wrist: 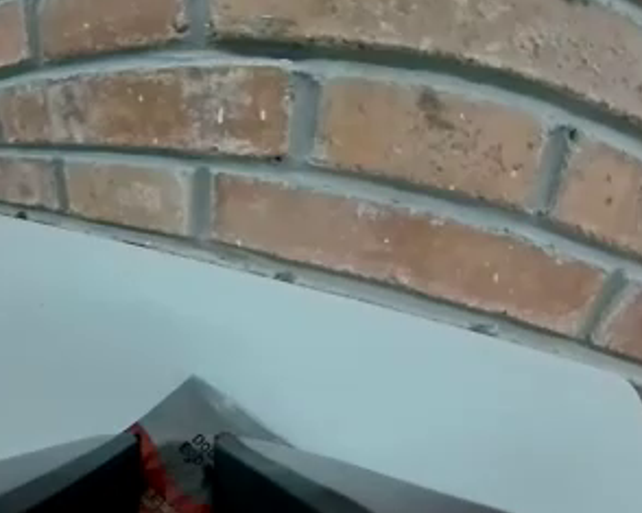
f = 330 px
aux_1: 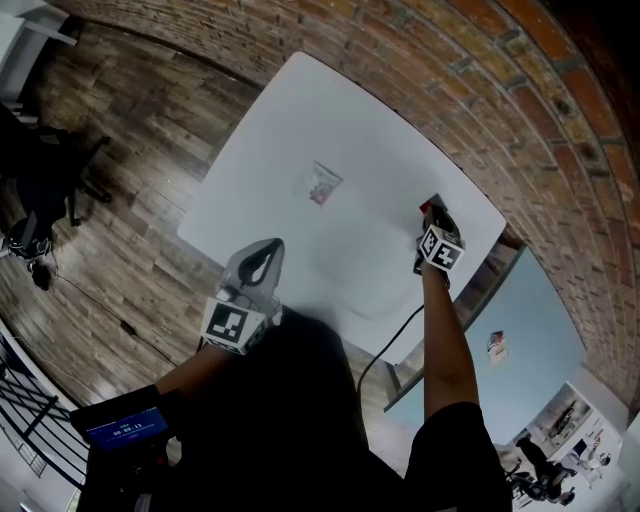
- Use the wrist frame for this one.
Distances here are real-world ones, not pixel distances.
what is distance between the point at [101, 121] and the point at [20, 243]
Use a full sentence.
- Going straight from the point at [101, 121] to the point at [20, 243] covers 12.0 cm.
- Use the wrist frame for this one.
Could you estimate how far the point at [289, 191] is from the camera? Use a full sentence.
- Measured from the camera, the point at [289, 191] is 18.0 cm away.
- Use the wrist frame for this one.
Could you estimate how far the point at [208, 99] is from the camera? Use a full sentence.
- Looking through the camera, the point at [208, 99] is about 15.9 cm away.
